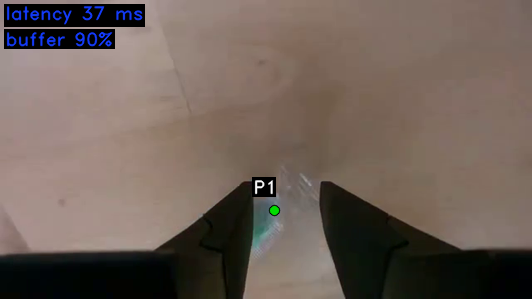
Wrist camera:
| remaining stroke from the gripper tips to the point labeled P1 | 0.4 inches |
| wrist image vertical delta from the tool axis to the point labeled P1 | down 0.6 inches |
